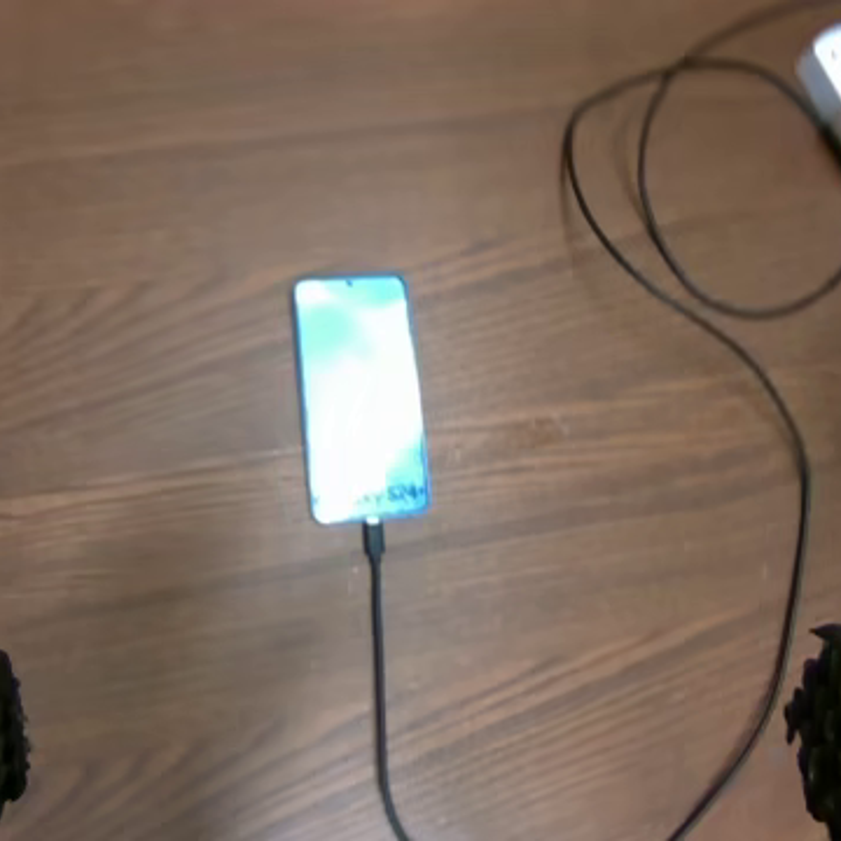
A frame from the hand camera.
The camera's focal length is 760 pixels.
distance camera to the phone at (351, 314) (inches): 19.4
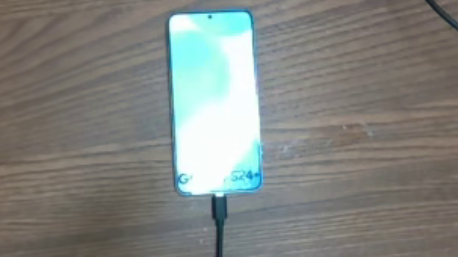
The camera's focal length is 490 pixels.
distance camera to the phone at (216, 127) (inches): 16.8
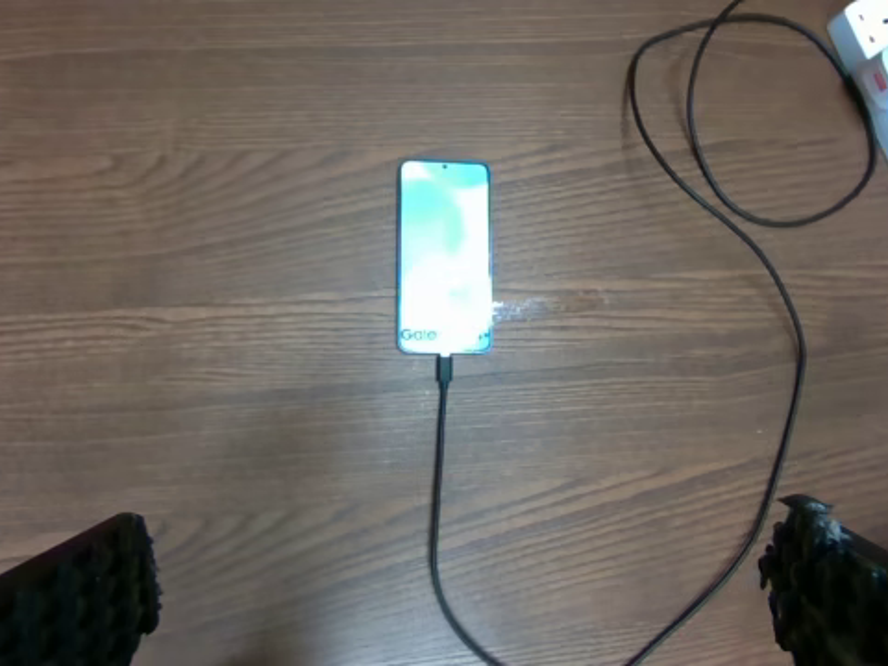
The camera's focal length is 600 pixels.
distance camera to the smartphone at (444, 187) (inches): 19.3
